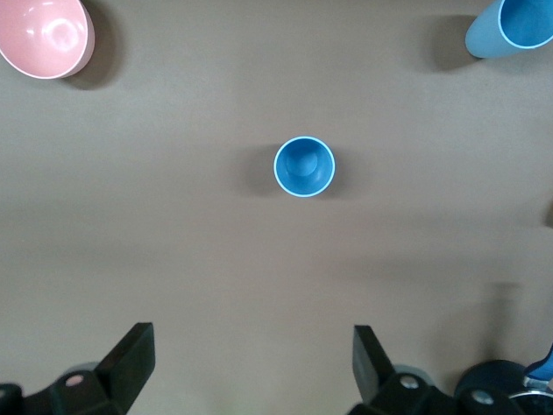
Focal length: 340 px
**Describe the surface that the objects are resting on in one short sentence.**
The objects rest on a plain, smooth, greyish-beige surface.

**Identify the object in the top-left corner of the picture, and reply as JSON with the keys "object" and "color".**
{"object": "bowl", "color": "pink"}

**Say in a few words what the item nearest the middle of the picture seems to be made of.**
Smooth, shiny plastic or glazed ceramic

**i need the depth for the pink bowl seen at x=43, y=34
(in metres) Round it.**
0.50

**Is the sky-blue cup seen at x=304, y=166 nearer than 1 meter to the camera or not?**
Yes.

